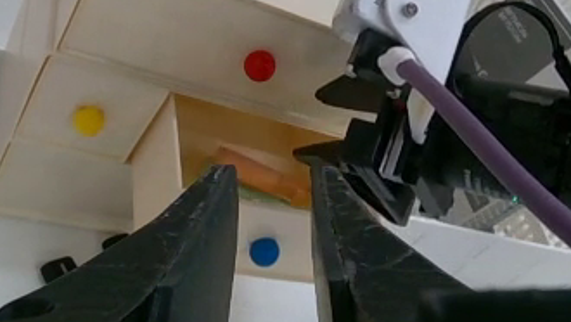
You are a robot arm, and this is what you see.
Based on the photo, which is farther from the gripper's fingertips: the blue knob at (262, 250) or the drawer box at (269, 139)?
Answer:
drawer box
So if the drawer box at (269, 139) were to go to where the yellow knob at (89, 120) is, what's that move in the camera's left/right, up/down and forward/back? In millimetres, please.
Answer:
left by 108, up by 15, back by 65
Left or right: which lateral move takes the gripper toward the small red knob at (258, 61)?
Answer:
left
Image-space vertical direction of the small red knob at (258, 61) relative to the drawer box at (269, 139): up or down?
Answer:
up
